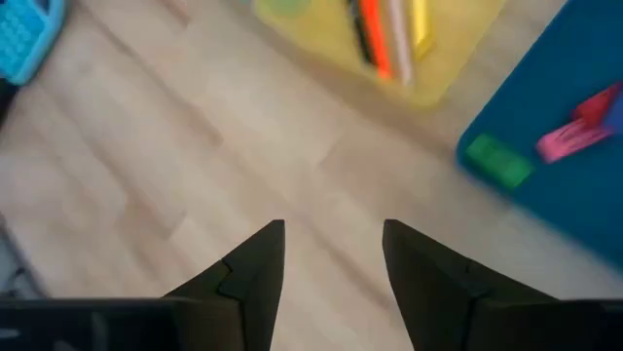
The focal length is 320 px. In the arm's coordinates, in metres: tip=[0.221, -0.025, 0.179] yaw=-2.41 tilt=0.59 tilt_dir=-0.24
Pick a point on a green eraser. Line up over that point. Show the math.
Green eraser: pixel (498, 159)
Where the gripper would land: (396, 221)
Error right in the image ≈ 0.084 m
Error up in the image ≈ 0.052 m
Image right, in the arm's axes = (cos(yaw), sin(yaw)) = (cos(-2.41), sin(-2.41)) = (-0.744, -0.668)
Image up, in the arm's axes = (-sin(yaw), cos(yaw)) = (0.668, -0.744)
Move = error right × image right + error up × image up = 0.084 × (-0.744, -0.668) + 0.052 × (0.668, -0.744) = (-0.028, -0.095) m
Goal = tip + move = (0.221, -0.025) + (-0.028, -0.095) = (0.193, -0.120) m
Length of the move = √((-0.028)² + (-0.095)²) = 0.099 m
Lined up before the move (within 0.02 m)? 0.099 ≥ 0.02, so no
